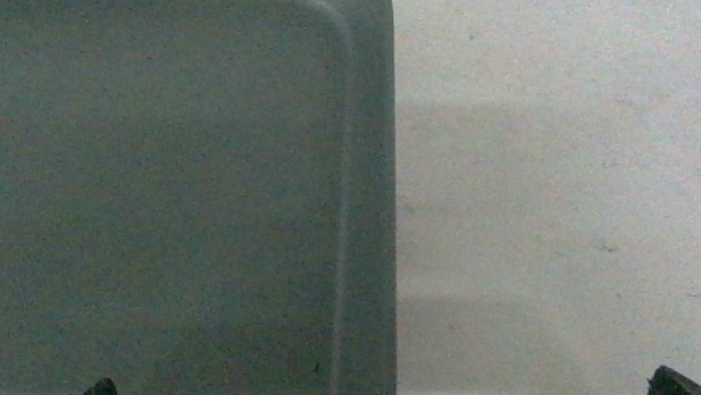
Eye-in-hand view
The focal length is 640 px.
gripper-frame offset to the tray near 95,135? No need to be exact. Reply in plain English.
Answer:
Travel 59 millimeters to the left, 22 millimeters up and 58 millimeters forward.
